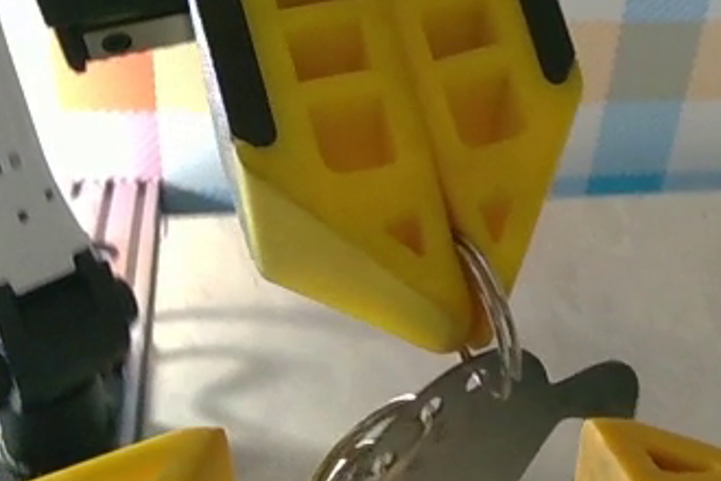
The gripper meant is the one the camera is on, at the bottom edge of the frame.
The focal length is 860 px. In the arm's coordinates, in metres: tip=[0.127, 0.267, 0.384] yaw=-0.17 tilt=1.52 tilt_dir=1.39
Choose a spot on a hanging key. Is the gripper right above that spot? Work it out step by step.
Hanging key: pixel (400, 449)
Spot straight below the gripper: below the picture
Gap right in the picture ≈ 0.002 m
Gap up in the picture ≈ 0.019 m
Picture right, in the arm's axes = (cos(yaw), sin(yaw)) = (cos(-0.17), sin(-0.17)) = (0.986, -0.169)
Picture up, in the arm's axes = (-sin(yaw), cos(yaw)) = (0.169, 0.986)
Move = gap right · picture right + gap up · picture up = 0.002 · (0.986, -0.169) + 0.019 · (0.169, 0.986) = (0.005, 0.018) m
New position = tip + move = (0.127, 0.267) + (0.005, 0.018) = (0.132, 0.285) m
Length of the move = √(0.005² + 0.018²) = 0.019 m
Lined up (within 0.02 m)? 0.019 < 0.02, so yes
